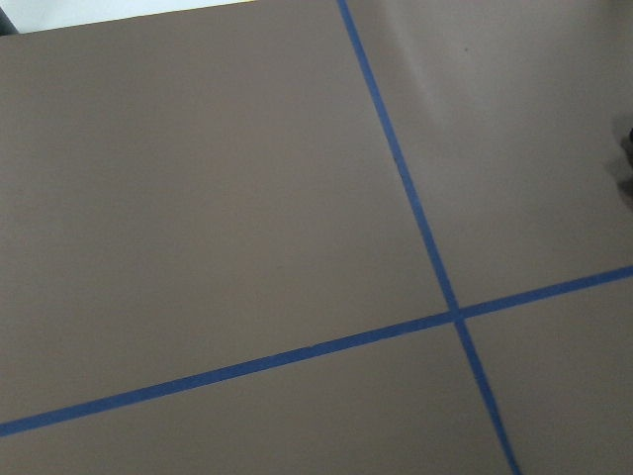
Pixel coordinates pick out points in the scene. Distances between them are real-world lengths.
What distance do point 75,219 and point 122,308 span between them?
10.4 centimetres

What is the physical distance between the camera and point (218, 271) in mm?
425

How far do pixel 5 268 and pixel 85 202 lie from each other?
95 mm

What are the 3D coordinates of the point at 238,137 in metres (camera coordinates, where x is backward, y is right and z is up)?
(-0.467, -0.079, 0.105)

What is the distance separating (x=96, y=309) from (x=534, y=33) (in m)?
0.525

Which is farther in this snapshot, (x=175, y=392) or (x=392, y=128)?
(x=392, y=128)

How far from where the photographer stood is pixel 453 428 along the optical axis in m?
0.375

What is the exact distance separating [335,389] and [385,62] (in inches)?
13.16

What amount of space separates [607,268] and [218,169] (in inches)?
14.70

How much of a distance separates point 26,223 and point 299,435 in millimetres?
330

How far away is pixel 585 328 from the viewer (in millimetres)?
395

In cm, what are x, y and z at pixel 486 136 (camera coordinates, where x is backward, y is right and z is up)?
(-45.6, 16.8, 10.3)

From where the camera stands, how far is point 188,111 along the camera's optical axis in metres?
0.479

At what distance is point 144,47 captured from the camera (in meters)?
0.506

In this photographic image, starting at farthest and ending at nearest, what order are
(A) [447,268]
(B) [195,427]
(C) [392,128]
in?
(C) [392,128] → (A) [447,268] → (B) [195,427]

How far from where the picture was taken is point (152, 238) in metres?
0.437

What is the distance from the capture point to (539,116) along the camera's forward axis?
46.1 cm

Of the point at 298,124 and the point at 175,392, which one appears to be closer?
the point at 175,392

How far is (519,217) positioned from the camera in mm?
429

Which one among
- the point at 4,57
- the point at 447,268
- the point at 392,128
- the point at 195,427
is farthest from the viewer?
the point at 4,57

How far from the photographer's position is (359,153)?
45.6cm

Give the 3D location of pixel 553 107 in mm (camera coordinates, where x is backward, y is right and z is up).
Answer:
(-463, 238, 134)

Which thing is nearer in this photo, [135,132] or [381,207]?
[381,207]
